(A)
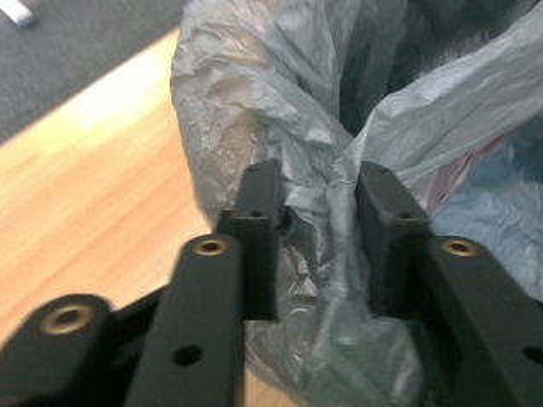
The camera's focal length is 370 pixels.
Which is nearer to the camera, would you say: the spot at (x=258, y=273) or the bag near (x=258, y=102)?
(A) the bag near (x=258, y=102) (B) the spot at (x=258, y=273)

(B)

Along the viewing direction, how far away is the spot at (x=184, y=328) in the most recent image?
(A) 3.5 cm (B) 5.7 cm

(B)

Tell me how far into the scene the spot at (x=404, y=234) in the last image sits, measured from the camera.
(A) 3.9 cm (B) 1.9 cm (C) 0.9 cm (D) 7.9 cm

(D)

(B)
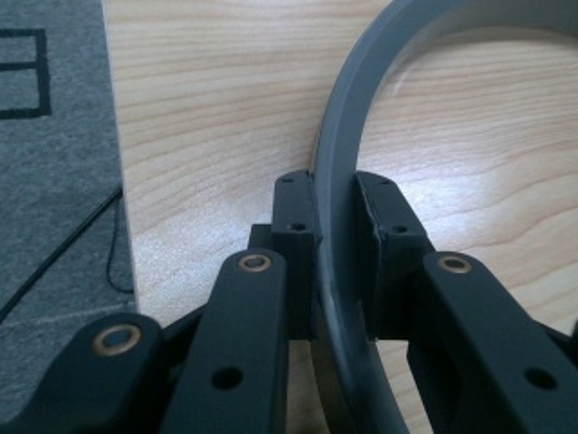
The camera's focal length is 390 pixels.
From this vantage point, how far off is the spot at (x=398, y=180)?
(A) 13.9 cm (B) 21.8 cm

(A)

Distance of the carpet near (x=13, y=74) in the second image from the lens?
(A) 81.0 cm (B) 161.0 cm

(A)

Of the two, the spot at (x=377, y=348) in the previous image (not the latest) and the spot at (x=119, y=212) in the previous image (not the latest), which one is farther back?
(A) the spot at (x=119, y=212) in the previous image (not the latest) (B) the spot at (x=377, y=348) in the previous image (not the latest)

(A)

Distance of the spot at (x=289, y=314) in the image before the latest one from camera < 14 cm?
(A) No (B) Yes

(B)

